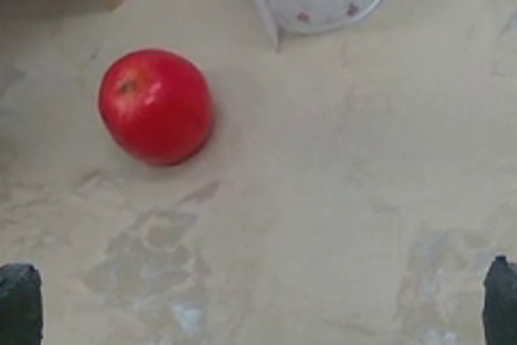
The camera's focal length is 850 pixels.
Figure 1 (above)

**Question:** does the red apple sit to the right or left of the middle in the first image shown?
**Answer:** left

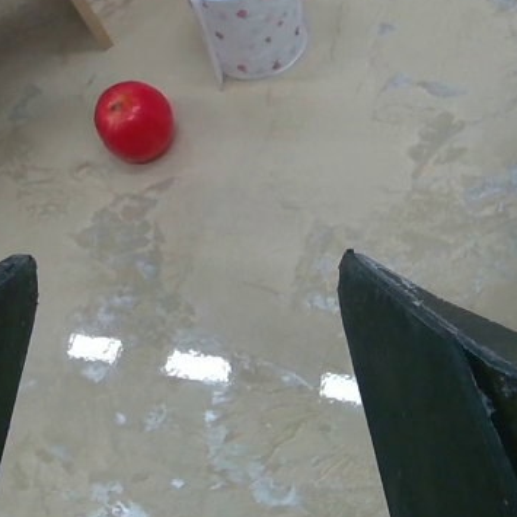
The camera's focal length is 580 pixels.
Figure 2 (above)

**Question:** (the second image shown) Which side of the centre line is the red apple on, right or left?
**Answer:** left

